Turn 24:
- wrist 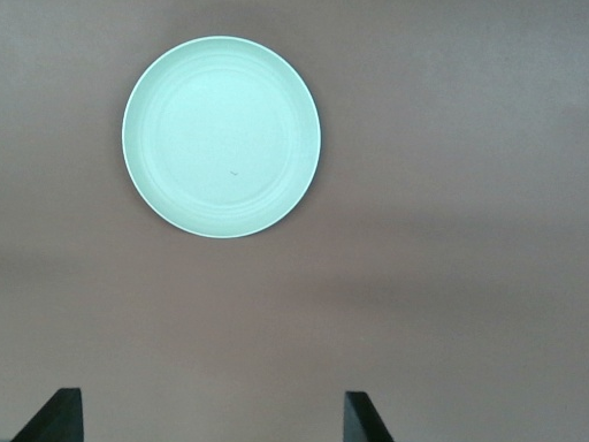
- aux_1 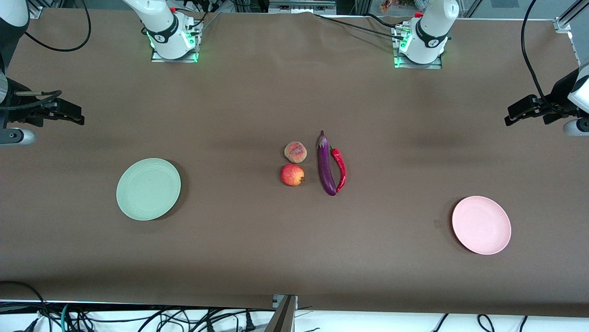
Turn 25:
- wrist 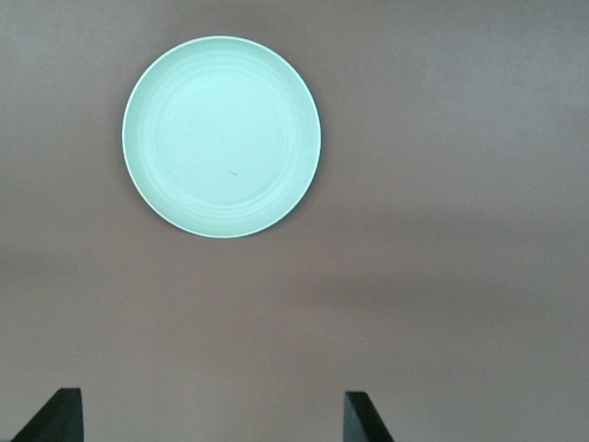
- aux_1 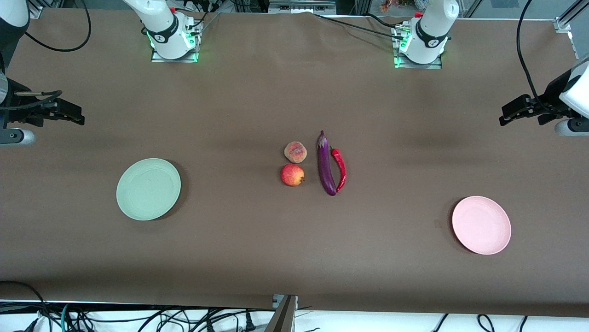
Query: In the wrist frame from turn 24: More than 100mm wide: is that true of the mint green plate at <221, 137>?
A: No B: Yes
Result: B
